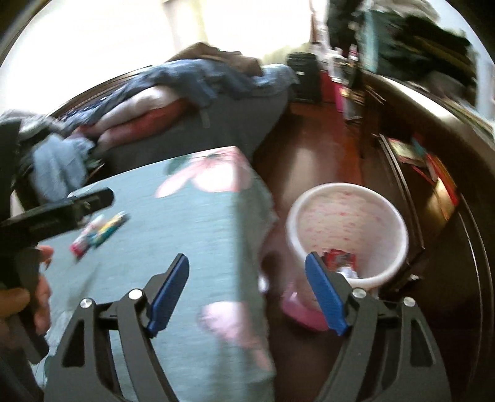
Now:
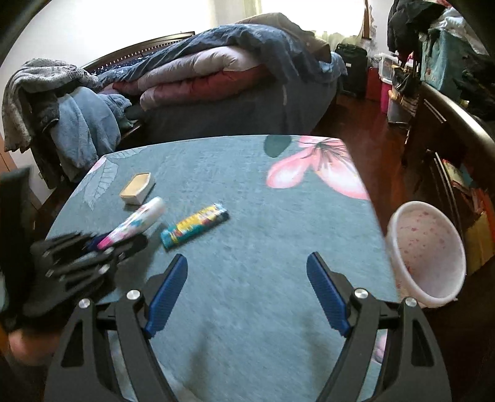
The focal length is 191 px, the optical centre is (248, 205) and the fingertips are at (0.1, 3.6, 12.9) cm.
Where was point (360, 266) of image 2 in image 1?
[202, 244]
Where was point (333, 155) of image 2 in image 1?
[216, 161]
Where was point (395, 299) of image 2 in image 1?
[229, 271]
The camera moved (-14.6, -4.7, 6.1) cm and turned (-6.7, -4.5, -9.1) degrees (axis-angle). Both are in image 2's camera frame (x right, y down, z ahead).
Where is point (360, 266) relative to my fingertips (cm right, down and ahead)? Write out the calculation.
In image 1: (202, 244)
Lens distortion: too large to triangulate
Depth ≈ 15.2 cm
Right of the camera ≈ 10.7 cm
Down from the camera ≈ 5.9 cm
From the fingertips = (right, down, depth) - fingertips = (10.7, 5.9, 15.2) - (0.1, 3.6, 12.9) = (10.6, 2.3, 2.3) cm
Between the fingers? no
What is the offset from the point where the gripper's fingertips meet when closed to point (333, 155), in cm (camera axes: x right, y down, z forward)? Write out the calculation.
In image 1: (216, 161)
Lens distortion: too large to triangulate
Depth ≈ 27.1 cm
Right of the camera ≈ 13.4 cm
Down from the camera ≈ -7.9 cm
From the fingertips = (right, down, depth) - fingertips = (13.4, -7.9, 27.1) - (0.1, 3.6, 12.9) = (13.3, -11.5, 14.2) cm
Between the fingers? no
